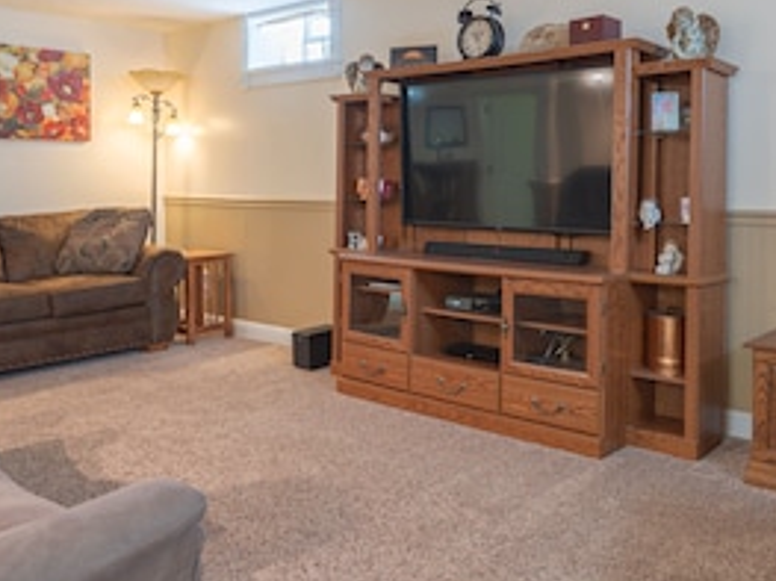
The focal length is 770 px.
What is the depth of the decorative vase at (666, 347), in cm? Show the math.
Edges: (664, 308), (664, 377)
True span: about 29.4 cm
Span in pixels = 377 - 308 = 69 px
Depth = focal length * true span / span in pixels = 770 * 29.4 / 69 = 328.1 cm
